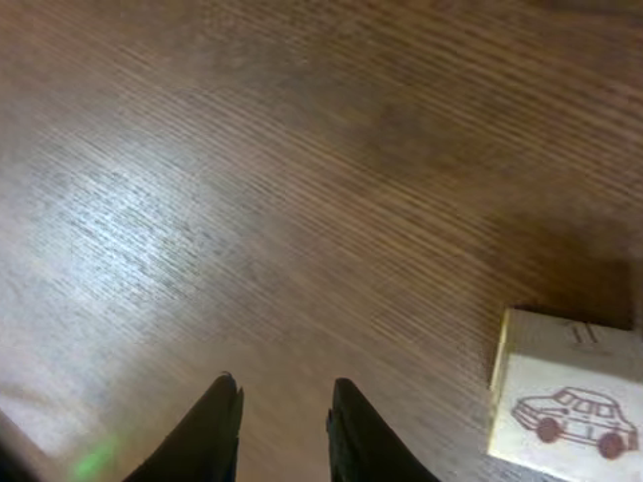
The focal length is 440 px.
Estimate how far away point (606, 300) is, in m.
0.11
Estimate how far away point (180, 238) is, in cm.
17.0
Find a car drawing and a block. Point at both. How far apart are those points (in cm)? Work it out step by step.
Car drawing: pixel (578, 415), depth ≈ 9.8 cm
Block: pixel (582, 382), depth ≈ 9.7 cm
Offset in the image plane ≈ 0.8 cm
Depth offset = 9.8 - 9.7 = 0.1 cm
Straight-line distance = sqrt(offset in the image plane^2 + depth offset^2) = sqrt(0.8^2 + 0.1^2) = 0.8 cm
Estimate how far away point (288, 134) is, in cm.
14.2
